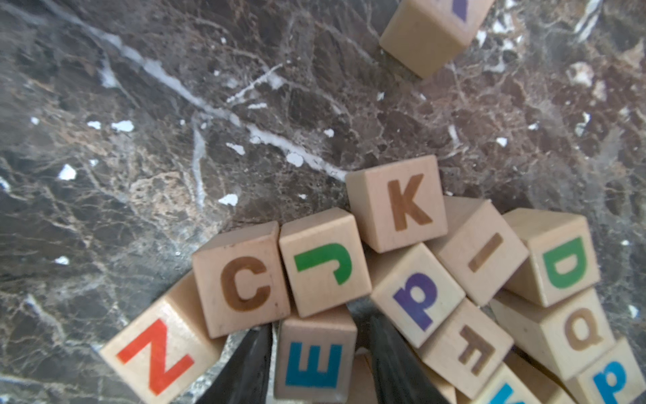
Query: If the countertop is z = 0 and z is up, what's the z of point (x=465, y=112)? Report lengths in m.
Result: Its height is 0.000 m.
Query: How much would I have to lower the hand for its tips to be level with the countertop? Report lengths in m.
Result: The drop is 0.020 m.
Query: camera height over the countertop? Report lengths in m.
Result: It's 0.111 m up.
